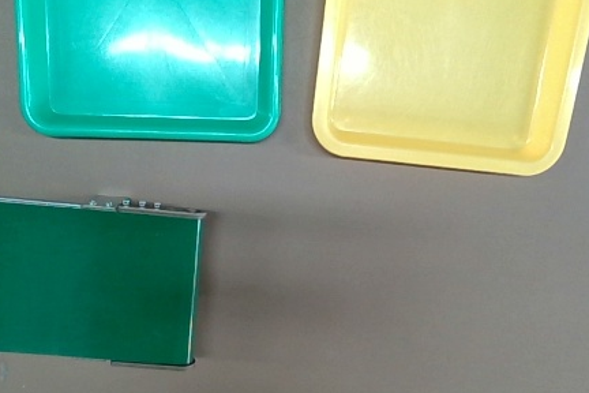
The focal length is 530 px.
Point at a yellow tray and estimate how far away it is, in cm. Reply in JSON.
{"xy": [460, 6], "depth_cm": 53.2}
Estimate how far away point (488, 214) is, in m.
0.579
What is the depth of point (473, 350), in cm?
61.3
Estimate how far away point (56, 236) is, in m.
0.493
